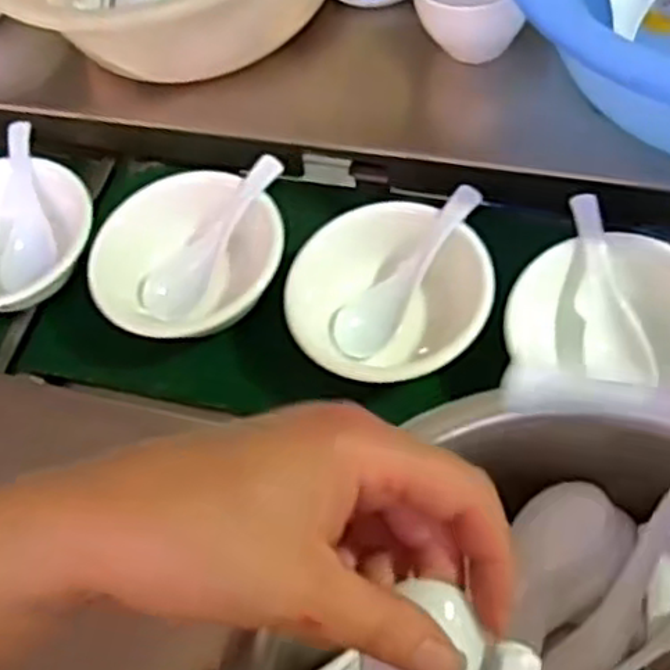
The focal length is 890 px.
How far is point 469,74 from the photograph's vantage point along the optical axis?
62.0 cm

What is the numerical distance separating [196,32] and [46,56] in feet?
0.689

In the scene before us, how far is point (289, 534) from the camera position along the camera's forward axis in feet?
0.792

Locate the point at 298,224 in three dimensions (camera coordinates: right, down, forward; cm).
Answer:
(-2.0, -6.6, 53.3)

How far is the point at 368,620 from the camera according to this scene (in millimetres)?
247

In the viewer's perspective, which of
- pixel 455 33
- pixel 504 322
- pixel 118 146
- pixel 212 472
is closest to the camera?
pixel 212 472

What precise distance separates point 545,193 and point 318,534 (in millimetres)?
313

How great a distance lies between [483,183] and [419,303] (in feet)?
0.256

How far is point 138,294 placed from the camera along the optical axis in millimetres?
554

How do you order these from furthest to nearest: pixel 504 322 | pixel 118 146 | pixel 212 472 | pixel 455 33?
pixel 118 146
pixel 455 33
pixel 504 322
pixel 212 472

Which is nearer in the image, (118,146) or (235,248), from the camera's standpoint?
(235,248)

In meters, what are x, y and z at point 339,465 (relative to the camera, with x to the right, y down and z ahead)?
(0.002, 0.036, 0.246)

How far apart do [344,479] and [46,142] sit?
0.509m

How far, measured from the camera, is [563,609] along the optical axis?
355 millimetres

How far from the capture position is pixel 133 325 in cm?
53.1

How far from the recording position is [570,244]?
19.10 inches

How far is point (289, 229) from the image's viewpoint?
1.741 feet

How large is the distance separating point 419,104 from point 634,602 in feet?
1.374

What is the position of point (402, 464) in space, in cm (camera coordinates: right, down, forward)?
(1.9, 3.6, 24.9)

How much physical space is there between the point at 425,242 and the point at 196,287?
0.147 m

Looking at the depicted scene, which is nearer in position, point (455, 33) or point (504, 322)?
point (504, 322)

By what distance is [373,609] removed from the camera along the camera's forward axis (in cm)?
24.8

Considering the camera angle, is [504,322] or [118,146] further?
[118,146]
